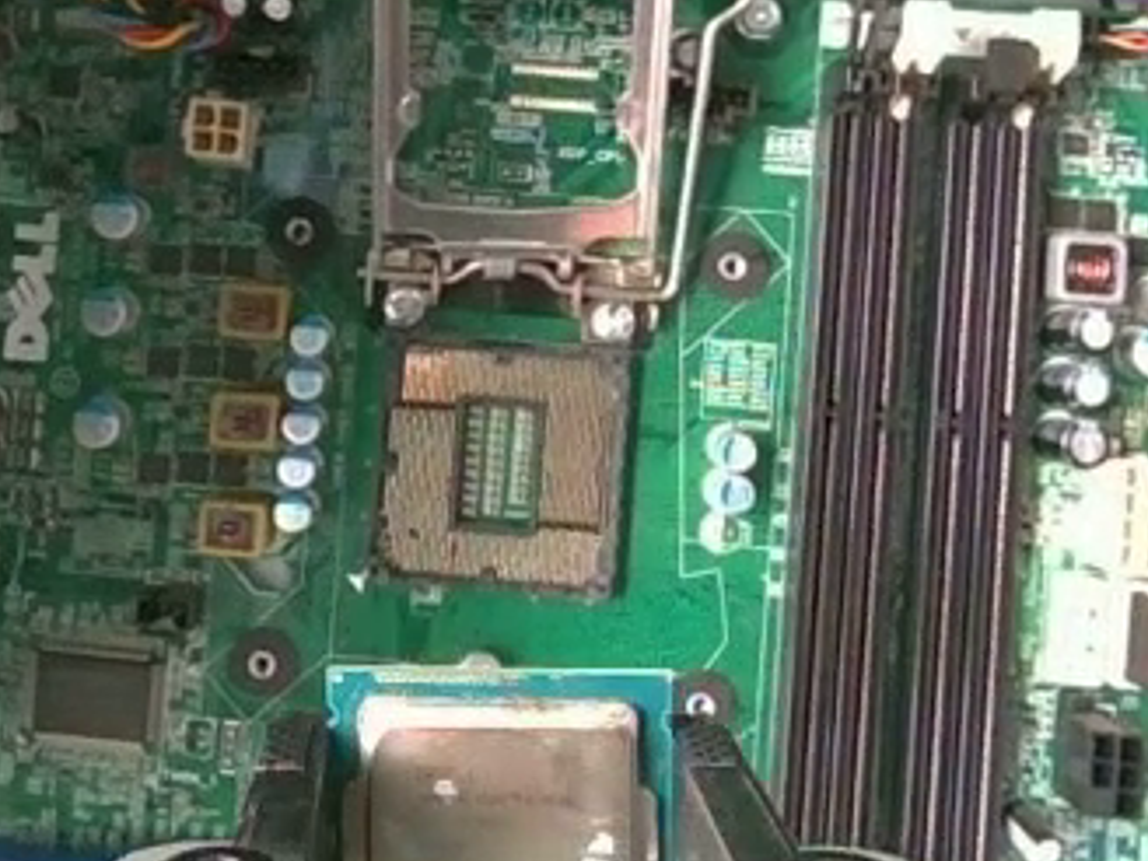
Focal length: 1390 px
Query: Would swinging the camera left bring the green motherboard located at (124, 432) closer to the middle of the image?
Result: yes
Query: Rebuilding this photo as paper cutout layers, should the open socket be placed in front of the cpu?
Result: no
